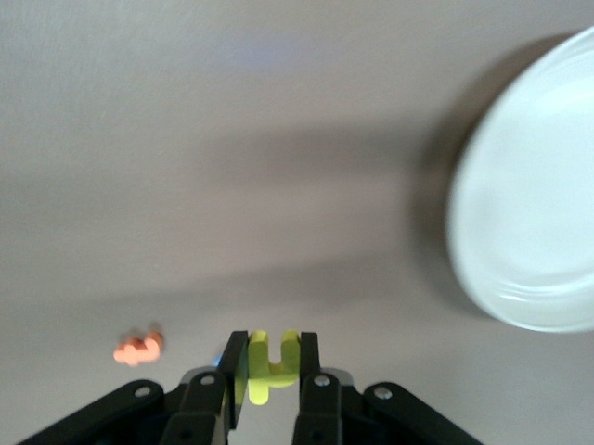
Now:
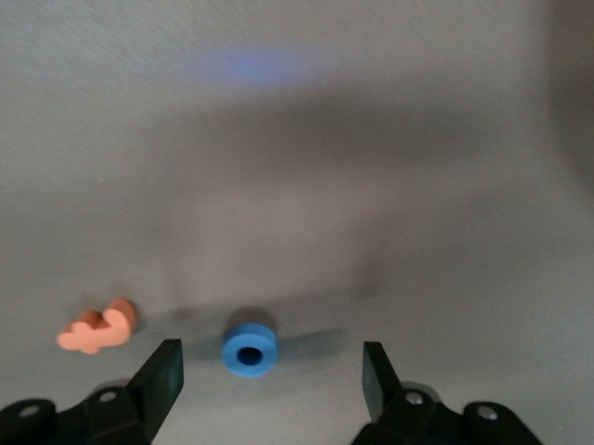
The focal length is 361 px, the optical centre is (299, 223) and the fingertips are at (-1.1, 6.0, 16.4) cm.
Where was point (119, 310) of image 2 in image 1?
[154, 339]
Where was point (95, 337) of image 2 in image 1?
[138, 355]
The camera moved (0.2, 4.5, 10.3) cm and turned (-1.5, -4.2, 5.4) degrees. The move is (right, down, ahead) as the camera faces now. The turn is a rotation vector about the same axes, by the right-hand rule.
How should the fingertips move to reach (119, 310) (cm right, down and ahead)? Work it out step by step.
Same point in image 1: (154, 339)
Lens distortion: small
Without the rotation = (154, 339) rotated by (1.5, 4.2, -5.4) degrees = (196, 337)
Parallax in x = 196 − 119 = 77 px
Pixels from centre = 196 − 299 = -103 px
Depth = (focal length × move right − pixels from centre × move ahead) ÷ parallax = (361 × 0.2 − (-103) × 10.3) ÷ 77 = (72.2 − (-1060.9)) ÷ 77 = 1133.1 ÷ 77 = 14.7 cm
Right of the camera = (x − centre x) × depth ÷ focal length = (119 − 299) × 14.7 ÷ 361 = -7.3 cm
Down from the camera = (y − centre y) × depth ÷ focal length = (310 − 223) × 14.7 ÷ 361 = 3.5 cm
From the fingertips = (right, down, depth) − fingertips = (-7.3, 3.5, 14.7) − (-1.1, 6.0, 16.4) = (-6.2, -2.5, -1.7) cm
Would the fingertips close on that exact spot? no
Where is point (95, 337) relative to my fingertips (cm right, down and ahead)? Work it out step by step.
Same point in image 1: (138, 355)
Lens distortion: small
Without the rotation = (138, 355) rotated by (1.5, 4.2, -5.4) degrees = (182, 354)
Parallax in x = 182 − 95 = 87 px
Pixels from centre = 182 − 299 = -117 px
Depth = (focal length × move right − pixels from centre × move ahead) ÷ parallax = (361 × 0.2 − (-117) × 10.3) ÷ 87 = (72.2 − (-1205.1)) ÷ 87 = 1277.3 ÷ 87 = 14.7 cm
Right of the camera = (x − centre x) × depth ÷ focal length = (95 − 299) × 14.7 ÷ 361 = -8.3 cm
Down from the camera = (y − centre y) × depth ÷ focal length = (337 − 223) × 14.7 ÷ 361 = 4.6 cm
From the fingertips = (right, down, depth) − fingertips = (-8.3, 4.6, 14.7) − (-1.1, 6.0, 16.4) = (-7.2, -1.4, -1.7) cm
Would the fingertips close on that exact spot? no
